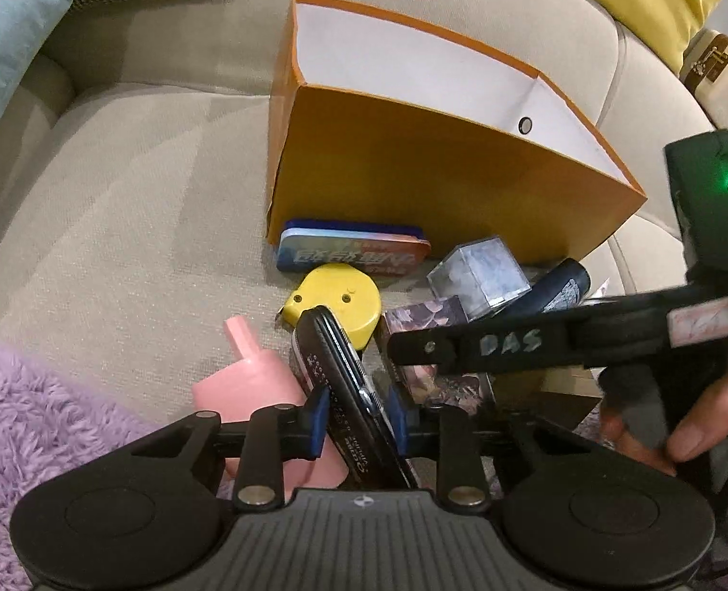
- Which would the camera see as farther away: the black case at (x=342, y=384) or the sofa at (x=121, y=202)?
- The sofa
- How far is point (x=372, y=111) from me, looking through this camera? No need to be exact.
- About 14 cm
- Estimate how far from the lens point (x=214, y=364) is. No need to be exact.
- About 18 cm
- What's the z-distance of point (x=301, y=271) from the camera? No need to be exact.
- About 22 cm
